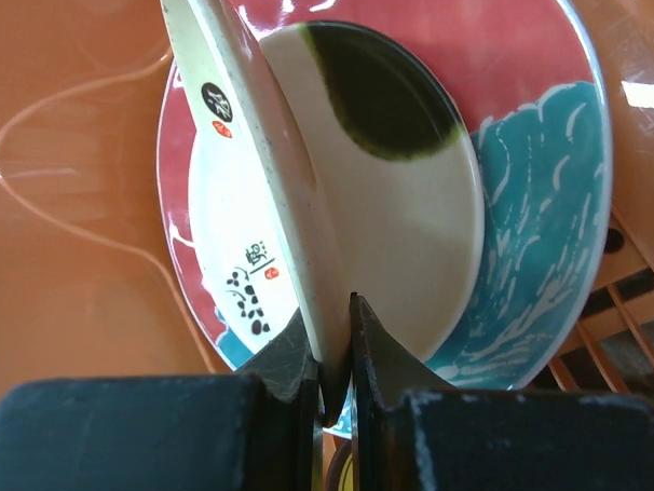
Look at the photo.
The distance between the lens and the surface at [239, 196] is 0.208 meters.
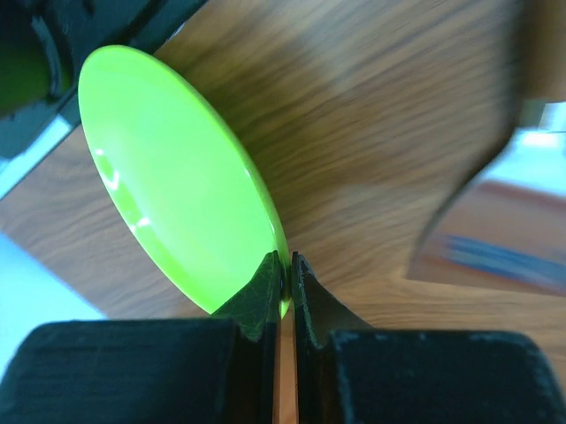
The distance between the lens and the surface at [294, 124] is 0.160 meters.
